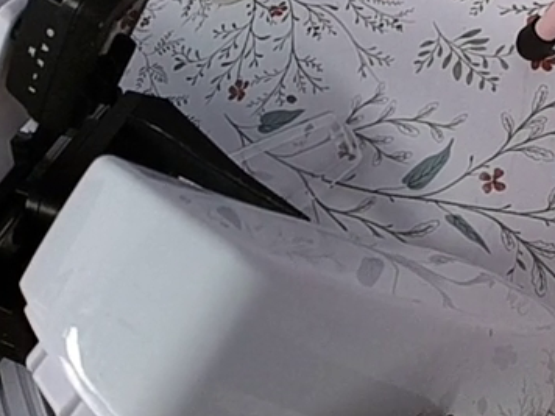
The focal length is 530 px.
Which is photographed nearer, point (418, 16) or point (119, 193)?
point (119, 193)

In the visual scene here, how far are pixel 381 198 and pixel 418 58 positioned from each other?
9.3cm

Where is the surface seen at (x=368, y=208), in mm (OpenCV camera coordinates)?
(48, 0, 279)

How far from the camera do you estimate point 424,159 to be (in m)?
0.273

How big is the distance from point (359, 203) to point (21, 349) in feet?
0.605

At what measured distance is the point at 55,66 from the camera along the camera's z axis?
0.123m

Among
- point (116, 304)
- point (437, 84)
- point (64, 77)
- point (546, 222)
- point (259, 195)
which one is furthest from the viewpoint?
point (437, 84)

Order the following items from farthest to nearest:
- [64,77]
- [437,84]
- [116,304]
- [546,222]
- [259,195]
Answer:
[437,84] > [546,222] > [259,195] > [64,77] > [116,304]

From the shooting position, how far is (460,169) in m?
0.261

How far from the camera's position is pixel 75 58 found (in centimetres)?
12.1

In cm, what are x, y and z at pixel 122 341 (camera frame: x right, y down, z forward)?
(-1.7, 1.5, 5.7)

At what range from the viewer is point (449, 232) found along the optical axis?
25.0 cm

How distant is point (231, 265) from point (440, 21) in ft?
0.979

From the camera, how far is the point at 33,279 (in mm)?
72

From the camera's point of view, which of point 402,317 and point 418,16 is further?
point 418,16

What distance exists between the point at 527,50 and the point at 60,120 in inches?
9.18

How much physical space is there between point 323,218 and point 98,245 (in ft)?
0.756

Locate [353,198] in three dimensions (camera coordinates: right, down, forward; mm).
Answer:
(41, -5, 286)

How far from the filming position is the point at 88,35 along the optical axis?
0.383ft

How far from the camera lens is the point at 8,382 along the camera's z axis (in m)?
0.370

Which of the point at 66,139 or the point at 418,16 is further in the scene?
the point at 418,16

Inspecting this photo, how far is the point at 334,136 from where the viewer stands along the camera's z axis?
0.310 m

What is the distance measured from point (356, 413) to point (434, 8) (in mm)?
302
